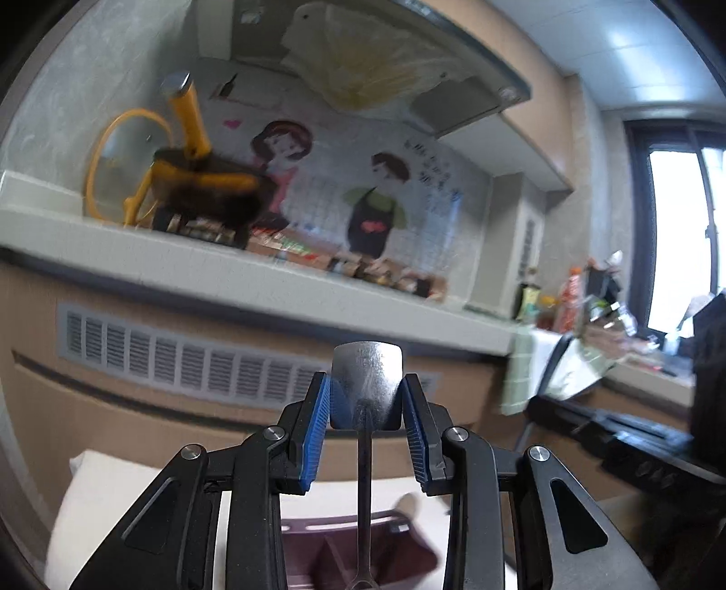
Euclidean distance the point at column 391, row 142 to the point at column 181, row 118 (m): 0.849
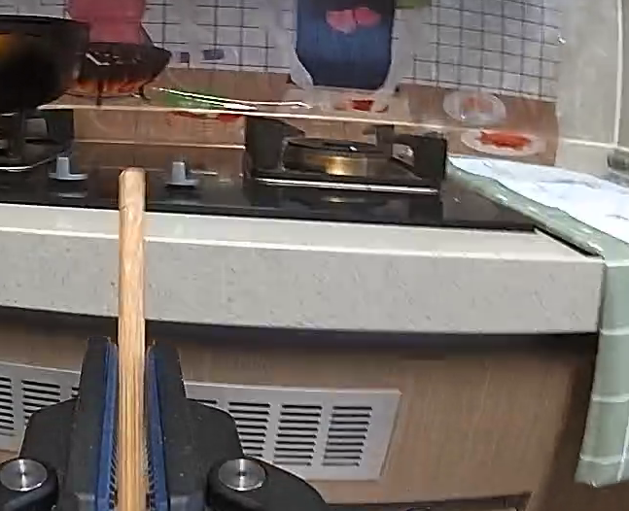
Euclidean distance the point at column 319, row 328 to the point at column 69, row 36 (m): 0.425
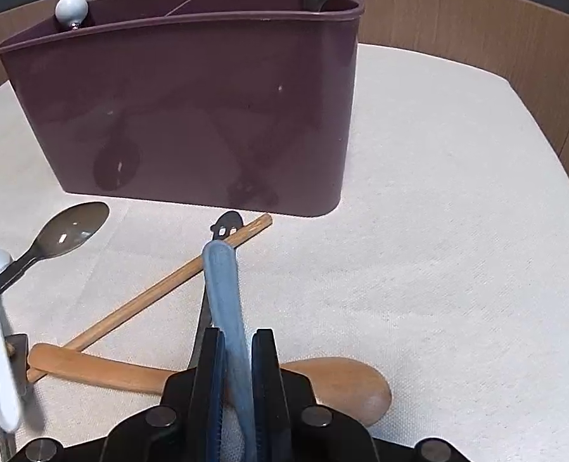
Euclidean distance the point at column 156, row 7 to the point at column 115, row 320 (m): 0.178
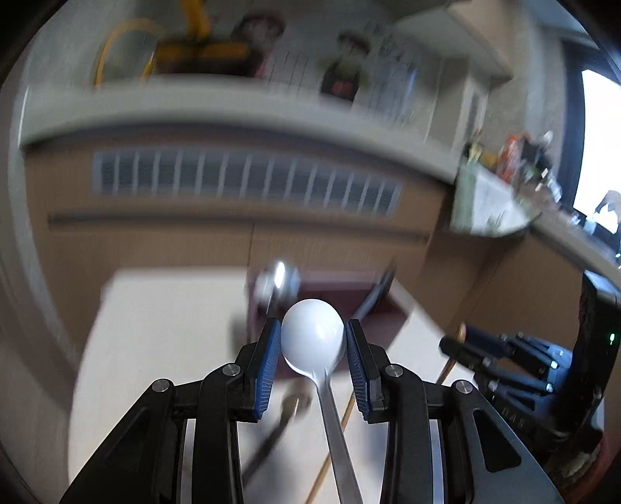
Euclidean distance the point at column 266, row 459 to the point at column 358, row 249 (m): 0.432
